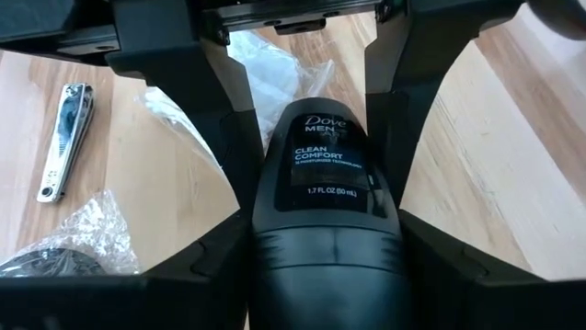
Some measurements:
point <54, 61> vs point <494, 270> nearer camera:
Point <494, 270>
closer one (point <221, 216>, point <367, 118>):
Point <367, 118>
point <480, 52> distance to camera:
0.211 metres
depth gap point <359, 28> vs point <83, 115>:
0.032 metres
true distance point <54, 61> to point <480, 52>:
0.316 metres
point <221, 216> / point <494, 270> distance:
0.135 metres
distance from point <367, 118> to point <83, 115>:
0.184 metres
